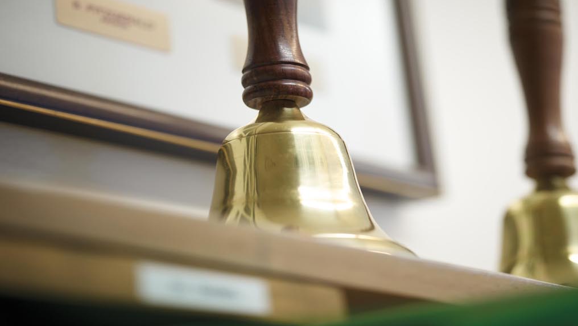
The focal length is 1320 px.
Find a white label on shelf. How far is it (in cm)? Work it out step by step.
Pixel: (201, 289)
Opposite edges: (135, 279), (271, 301)
Size in the image = √((271 − 135)² + (301 − 279)²) = 138 px
Physical size ≈ 5.9 cm
Distance = focal length × physical size ÷ size in the image = 1320 × 5.9 ÷ 138 = 56.4 cm
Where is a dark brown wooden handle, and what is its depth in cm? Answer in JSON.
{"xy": [539, 63], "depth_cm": 94.1}
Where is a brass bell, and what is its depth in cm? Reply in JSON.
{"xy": [554, 208], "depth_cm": 89.0}
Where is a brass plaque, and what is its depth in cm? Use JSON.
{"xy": [111, 18], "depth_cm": 85.1}
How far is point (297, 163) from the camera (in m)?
0.708
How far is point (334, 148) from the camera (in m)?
0.727
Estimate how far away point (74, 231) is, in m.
0.541
